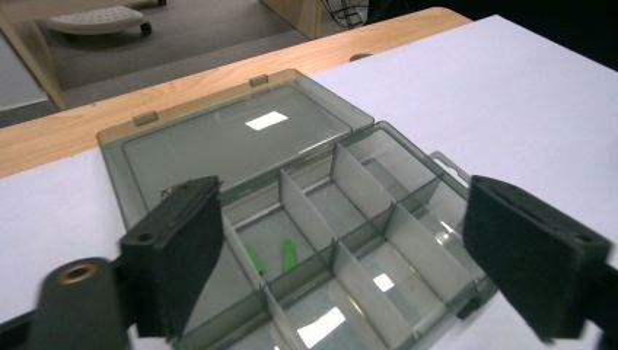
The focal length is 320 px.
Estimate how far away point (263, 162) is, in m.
0.263
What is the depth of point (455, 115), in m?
0.329
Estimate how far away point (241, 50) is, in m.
1.559
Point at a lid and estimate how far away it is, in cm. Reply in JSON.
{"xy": [228, 134], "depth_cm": 28.4}
